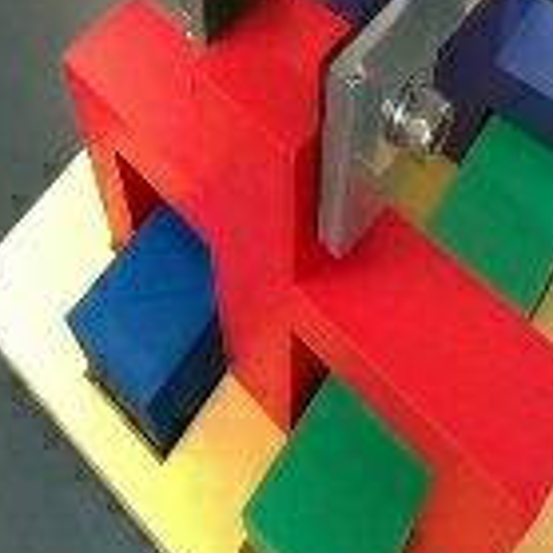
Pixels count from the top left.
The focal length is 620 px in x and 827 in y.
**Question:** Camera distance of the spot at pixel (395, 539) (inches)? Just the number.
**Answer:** 6.2

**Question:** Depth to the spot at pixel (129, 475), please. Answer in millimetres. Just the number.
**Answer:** 198

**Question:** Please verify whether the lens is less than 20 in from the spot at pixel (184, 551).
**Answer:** yes

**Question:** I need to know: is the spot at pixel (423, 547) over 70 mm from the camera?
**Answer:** yes

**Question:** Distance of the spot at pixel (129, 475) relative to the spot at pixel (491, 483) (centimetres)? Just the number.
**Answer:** 11.9

